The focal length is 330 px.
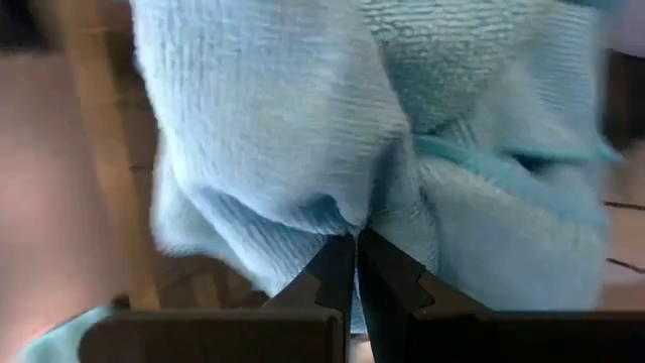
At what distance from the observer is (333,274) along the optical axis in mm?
71

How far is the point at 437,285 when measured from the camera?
2.62 inches

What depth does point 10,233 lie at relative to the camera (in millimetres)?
288

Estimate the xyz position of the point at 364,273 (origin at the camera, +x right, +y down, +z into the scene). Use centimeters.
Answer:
(1.1, 2.4, 8.8)

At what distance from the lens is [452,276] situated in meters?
0.116

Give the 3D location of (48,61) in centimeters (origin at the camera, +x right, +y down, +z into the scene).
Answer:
(-22.9, -10.2, 26.8)

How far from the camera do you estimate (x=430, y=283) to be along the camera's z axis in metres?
0.068

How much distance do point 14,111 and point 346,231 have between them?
1.081ft

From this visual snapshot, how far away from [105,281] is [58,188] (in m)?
0.090

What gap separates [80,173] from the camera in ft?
0.896

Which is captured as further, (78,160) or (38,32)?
(78,160)

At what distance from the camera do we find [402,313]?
0.199 ft

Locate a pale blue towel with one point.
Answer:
(301, 131)

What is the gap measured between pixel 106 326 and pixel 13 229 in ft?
1.174

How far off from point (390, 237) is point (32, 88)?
32.9 cm

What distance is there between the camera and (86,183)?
0.897 feet

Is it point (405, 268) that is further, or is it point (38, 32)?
point (38, 32)

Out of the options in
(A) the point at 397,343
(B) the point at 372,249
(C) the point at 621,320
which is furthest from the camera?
(B) the point at 372,249
